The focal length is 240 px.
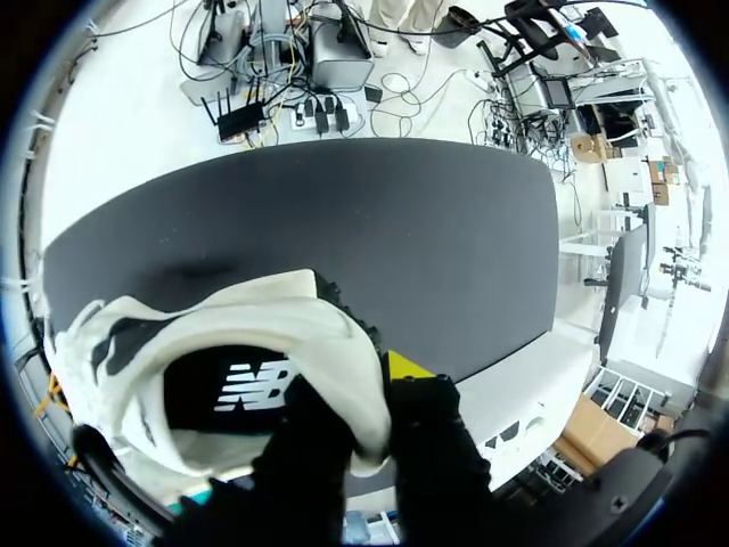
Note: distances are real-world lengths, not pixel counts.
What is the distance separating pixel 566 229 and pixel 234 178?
2295 millimetres

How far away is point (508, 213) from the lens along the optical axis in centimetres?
36.1

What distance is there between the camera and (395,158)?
0.296 metres

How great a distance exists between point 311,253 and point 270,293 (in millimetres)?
160

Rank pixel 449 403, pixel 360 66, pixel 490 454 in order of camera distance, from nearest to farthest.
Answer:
pixel 449 403
pixel 490 454
pixel 360 66

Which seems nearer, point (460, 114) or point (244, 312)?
point (244, 312)

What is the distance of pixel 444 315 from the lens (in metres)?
0.347

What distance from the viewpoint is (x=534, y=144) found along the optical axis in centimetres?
119.6

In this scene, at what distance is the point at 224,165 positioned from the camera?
23.7 centimetres

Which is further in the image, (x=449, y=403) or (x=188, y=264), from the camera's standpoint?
(x=188, y=264)

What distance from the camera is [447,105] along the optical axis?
109.9cm

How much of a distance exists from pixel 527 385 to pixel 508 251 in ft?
0.782

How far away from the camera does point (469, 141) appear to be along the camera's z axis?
116.9 cm

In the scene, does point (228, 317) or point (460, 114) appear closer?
point (228, 317)

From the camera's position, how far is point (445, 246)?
0.332 metres

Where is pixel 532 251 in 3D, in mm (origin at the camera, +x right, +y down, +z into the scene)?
(318, -34, 391)

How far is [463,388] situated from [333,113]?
99.5 centimetres

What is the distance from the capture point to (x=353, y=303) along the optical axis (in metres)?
0.305

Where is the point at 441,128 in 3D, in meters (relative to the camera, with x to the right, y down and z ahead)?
(0.391, -0.765, 1.110)

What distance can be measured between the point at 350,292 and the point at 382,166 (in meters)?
0.167

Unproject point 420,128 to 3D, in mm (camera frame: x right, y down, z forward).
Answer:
(266, -730, 1080)

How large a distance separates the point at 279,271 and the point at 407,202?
0.185 m

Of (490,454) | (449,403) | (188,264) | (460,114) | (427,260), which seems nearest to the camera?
(449,403)
